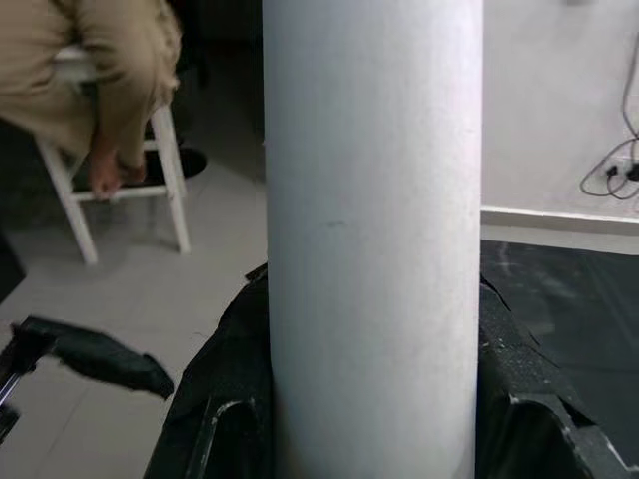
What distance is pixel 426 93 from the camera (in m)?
0.055

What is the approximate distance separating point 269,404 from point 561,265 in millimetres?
450

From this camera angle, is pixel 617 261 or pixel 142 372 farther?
pixel 617 261

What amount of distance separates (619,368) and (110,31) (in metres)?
1.128

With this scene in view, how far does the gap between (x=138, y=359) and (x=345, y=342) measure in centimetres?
19.0

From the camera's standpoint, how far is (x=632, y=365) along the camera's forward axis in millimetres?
329

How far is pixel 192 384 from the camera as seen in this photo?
0.202 feet

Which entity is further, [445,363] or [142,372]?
[142,372]

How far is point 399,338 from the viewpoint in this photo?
56mm

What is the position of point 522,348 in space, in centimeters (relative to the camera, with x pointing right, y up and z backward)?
(3.3, -1.8, -6.4)

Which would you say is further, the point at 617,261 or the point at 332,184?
the point at 617,261

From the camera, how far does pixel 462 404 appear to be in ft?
0.199

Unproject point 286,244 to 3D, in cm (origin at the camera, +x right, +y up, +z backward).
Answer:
(-0.5, -0.1, -6.1)

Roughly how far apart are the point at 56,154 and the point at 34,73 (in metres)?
0.268

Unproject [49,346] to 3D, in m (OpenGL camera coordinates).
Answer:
(-0.128, -0.052, -0.187)

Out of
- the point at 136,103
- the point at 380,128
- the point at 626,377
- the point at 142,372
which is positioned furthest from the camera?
the point at 136,103

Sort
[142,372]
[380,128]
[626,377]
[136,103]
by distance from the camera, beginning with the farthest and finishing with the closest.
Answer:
[136,103]
[626,377]
[142,372]
[380,128]

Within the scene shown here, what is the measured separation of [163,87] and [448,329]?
43.09 inches

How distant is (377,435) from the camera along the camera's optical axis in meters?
0.058

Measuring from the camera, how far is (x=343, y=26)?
5.4 cm

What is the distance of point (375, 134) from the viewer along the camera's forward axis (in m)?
0.055

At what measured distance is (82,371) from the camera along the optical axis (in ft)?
0.634

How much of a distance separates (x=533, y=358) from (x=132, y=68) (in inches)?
42.24
